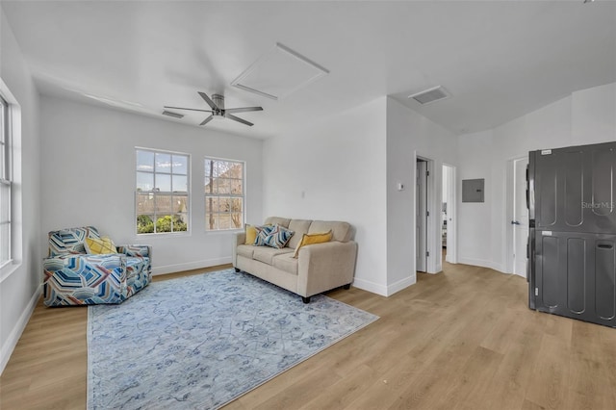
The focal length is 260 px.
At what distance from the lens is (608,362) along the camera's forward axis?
79.7 inches

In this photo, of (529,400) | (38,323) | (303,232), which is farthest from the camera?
(303,232)

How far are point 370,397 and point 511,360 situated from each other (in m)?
1.27

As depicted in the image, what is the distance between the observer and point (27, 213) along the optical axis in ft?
9.10

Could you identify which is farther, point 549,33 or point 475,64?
point 475,64

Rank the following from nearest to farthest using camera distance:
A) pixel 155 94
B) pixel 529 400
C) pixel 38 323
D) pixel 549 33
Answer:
pixel 529 400 → pixel 549 33 → pixel 38 323 → pixel 155 94

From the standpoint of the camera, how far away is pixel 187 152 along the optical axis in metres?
4.79

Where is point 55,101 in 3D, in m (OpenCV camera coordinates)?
(-3.50, -1.43, 3.61)

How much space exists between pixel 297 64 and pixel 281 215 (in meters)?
3.15

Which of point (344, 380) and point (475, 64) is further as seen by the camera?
point (475, 64)

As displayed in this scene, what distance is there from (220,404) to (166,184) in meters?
3.97

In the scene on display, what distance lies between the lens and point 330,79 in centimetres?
300

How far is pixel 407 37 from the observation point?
224 cm

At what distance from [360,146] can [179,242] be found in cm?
353

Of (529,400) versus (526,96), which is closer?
(529,400)

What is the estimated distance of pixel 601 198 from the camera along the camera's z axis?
2.63 m

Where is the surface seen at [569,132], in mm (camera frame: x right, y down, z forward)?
(3570, -993, 3557)

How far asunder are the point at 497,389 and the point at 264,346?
1715 mm

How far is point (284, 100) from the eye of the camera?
11.9ft

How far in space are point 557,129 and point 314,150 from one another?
3566mm

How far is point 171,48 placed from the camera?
94.7 inches

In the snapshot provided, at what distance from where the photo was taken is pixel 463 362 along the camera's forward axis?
6.68ft

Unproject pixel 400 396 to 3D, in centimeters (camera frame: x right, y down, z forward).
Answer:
(60, 123, 168)
